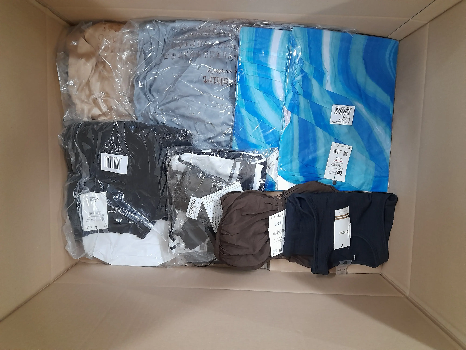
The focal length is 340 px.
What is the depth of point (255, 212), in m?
0.800
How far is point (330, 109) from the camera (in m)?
0.796
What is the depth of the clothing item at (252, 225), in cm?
82.3
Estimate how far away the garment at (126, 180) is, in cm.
81.4
